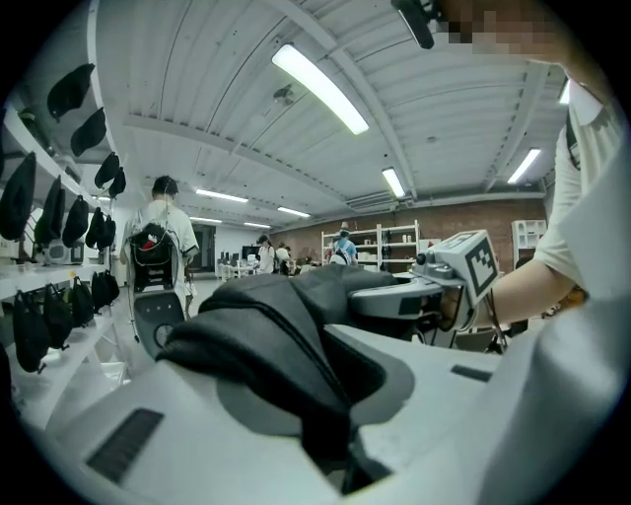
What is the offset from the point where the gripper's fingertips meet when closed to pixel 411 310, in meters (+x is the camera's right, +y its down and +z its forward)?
(0.098, 0.010, 0.029)

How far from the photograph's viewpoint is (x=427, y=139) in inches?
64.47

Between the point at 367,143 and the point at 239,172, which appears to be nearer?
the point at 367,143

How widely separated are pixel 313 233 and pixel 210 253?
12.479ft

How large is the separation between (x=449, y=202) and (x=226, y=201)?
6.271 m

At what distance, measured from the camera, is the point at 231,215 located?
4650 mm

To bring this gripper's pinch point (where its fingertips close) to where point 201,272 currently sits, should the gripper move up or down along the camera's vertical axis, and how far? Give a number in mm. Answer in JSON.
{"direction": "down", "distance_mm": 749}

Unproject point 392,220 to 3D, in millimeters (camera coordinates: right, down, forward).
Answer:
(2251, -900, 3917)

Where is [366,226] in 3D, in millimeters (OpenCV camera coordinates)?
(1587, -779, 4360)

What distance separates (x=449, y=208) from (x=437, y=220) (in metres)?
0.471

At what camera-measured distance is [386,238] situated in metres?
3.741

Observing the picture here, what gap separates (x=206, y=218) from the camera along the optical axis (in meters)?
4.324

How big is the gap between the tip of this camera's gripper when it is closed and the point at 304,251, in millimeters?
5023

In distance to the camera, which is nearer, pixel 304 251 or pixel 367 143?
pixel 367 143

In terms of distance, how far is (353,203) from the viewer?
4.176 meters

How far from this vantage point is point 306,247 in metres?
5.117

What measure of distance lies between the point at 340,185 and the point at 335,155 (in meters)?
1.209

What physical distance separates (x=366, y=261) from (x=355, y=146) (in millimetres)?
2969

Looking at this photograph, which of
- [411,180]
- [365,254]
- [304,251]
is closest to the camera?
[411,180]

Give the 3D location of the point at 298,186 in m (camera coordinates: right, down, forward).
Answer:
(-0.404, -1.629, 3.529)

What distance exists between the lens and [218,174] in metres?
2.469

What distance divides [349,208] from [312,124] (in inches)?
114.47

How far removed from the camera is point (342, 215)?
4.599 meters

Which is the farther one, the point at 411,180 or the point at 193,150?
the point at 411,180

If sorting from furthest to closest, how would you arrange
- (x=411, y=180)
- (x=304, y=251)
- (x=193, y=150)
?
(x=304, y=251)
(x=411, y=180)
(x=193, y=150)

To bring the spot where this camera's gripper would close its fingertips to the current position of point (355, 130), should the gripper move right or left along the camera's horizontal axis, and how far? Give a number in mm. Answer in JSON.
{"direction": "right", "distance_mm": 453}

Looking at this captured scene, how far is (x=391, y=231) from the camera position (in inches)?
145.97
